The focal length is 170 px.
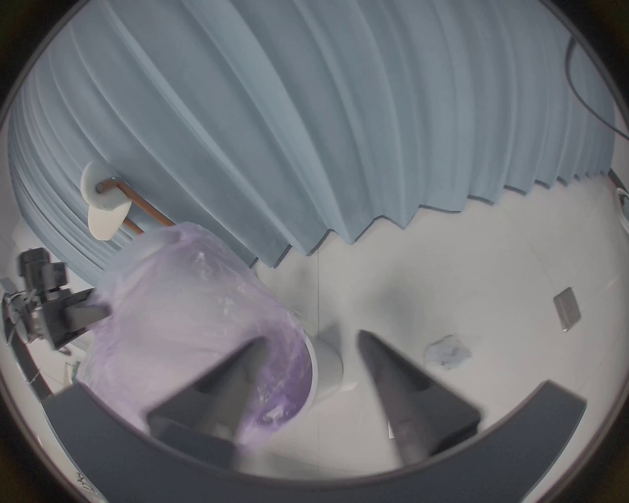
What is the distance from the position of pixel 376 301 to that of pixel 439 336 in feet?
0.69

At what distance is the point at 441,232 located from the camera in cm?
49.5

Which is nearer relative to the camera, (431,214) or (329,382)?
(329,382)

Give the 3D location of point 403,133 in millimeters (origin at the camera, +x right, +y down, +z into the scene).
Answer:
(206, -274, 308)

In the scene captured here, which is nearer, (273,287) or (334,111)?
(334,111)

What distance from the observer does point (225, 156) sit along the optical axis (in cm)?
35.4

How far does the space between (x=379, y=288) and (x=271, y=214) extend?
1.357 ft

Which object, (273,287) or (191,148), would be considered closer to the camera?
(191,148)

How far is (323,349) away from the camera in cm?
37.2

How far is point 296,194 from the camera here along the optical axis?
0.53 meters

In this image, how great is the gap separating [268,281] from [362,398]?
57.8 centimetres

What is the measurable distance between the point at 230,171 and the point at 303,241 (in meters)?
0.35

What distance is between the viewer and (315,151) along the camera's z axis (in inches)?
13.85

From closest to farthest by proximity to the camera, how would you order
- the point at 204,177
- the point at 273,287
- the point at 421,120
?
the point at 421,120
the point at 204,177
the point at 273,287

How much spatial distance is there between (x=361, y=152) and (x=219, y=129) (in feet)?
1.25

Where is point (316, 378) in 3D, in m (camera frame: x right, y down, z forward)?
(0.004, 0.202, 0.231)

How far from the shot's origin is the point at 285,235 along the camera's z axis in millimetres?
620

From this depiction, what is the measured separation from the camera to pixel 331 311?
0.54m

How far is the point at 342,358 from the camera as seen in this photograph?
43.6 centimetres

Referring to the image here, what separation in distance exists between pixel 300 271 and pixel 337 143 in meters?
0.49

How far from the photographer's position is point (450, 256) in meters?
0.44

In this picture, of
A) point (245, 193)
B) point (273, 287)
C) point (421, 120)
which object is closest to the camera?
point (421, 120)

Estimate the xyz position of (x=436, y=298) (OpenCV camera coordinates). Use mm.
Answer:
(352, 131, 404)
